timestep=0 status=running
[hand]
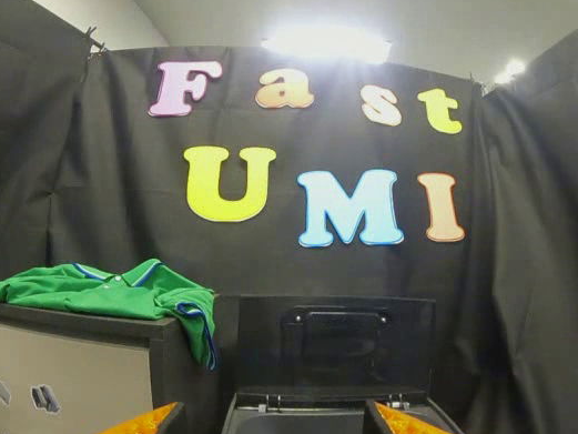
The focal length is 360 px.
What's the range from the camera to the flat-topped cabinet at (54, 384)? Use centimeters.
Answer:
approximately 30 cm
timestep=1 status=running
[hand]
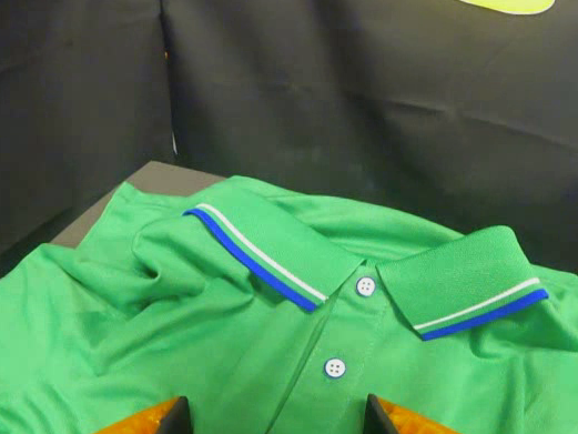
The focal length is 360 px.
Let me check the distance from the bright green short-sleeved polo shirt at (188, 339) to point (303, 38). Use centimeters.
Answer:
approximately 65 cm
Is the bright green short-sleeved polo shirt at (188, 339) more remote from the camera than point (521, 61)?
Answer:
no
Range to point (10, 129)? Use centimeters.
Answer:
approximately 48 cm
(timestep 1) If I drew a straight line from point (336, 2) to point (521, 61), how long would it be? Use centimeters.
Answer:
approximately 36 cm
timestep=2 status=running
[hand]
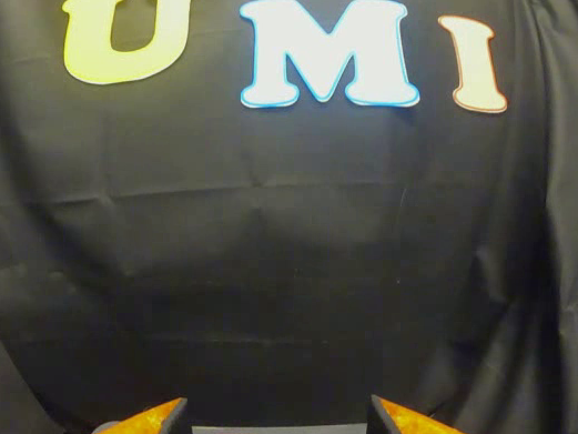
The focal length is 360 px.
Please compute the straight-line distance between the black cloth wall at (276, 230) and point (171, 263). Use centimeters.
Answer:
approximately 23 cm
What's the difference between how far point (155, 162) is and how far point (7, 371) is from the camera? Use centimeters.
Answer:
approximately 49 cm
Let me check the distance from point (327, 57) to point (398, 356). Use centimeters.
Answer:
approximately 83 cm
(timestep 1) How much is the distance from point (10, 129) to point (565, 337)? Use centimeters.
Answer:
approximately 76 cm
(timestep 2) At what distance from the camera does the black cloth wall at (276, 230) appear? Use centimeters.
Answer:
approximately 73 cm
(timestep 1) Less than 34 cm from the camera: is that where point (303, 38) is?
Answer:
no
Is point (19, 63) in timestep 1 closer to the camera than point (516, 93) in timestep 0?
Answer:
yes
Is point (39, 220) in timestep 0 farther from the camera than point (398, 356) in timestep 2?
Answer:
yes
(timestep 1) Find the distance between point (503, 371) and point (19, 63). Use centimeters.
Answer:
approximately 75 cm
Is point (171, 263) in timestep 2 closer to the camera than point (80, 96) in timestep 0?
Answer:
yes
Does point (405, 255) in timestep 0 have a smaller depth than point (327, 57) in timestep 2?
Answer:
no
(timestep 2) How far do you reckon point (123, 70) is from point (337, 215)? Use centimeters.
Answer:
approximately 57 cm
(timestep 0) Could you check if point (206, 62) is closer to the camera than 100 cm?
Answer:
no
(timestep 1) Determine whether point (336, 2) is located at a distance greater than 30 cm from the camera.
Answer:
yes
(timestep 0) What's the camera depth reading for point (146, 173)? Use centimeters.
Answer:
approximately 117 cm
